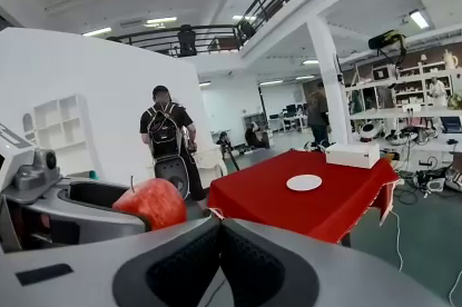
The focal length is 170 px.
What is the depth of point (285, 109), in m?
6.606
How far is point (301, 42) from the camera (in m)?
3.781
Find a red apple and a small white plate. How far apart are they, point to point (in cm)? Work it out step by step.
Red apple: pixel (151, 205), depth ≈ 15.1 cm
Small white plate: pixel (304, 184), depth ≈ 69.0 cm
Difference in the image plane ≈ 44.1 cm
Depth difference = 69.0 - 15.1 = 53.9 cm
Straight-line distance = √(difference in the image plane² + depth difference²) = √(44.1² + 53.9²) = 69.6 cm
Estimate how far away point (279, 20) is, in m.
2.647
